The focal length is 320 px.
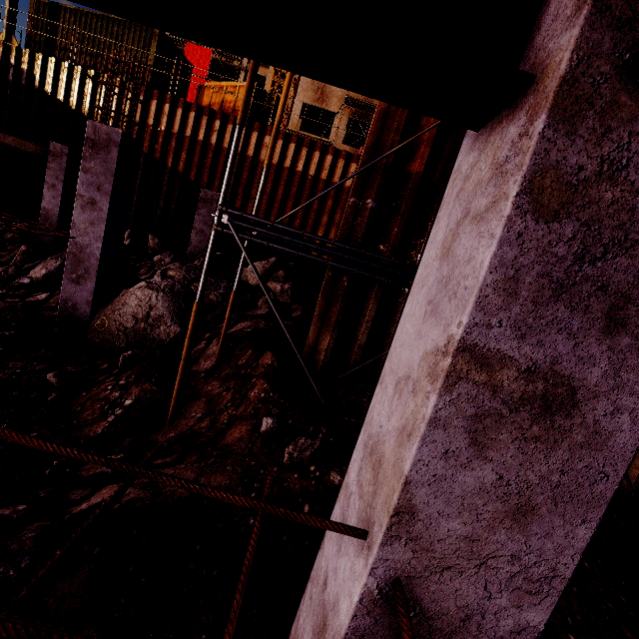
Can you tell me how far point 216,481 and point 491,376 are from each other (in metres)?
2.96

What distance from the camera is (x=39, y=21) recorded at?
13.4 meters

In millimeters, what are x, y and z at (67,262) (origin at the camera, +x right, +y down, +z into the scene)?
(-4630, -1054, 5867)

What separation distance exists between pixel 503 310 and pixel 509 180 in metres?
0.34

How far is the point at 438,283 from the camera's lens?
1.12 metres

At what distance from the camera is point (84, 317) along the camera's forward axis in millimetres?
6035

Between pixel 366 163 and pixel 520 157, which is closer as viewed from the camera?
pixel 520 157

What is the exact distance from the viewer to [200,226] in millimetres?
10570

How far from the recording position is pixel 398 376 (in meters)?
1.25

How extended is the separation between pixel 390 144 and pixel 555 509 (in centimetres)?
511

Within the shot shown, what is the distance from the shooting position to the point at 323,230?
42.2 feet

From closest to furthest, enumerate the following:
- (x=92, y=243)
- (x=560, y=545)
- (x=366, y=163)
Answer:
(x=560, y=545) < (x=366, y=163) < (x=92, y=243)

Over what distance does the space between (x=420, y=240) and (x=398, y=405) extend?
4.52 meters

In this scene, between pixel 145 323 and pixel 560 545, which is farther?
pixel 145 323

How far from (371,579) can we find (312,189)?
1312 centimetres

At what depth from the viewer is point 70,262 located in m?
5.86

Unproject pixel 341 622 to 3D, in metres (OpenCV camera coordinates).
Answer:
(0.08, 1.02, 1.08)

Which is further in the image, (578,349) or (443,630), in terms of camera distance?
(443,630)

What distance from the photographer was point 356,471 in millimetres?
1432

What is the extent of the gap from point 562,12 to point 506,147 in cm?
33

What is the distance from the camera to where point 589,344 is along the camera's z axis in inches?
33.9

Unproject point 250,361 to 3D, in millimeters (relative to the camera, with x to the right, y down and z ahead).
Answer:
(-1078, 659, 4965)

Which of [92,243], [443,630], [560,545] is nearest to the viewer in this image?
[560,545]
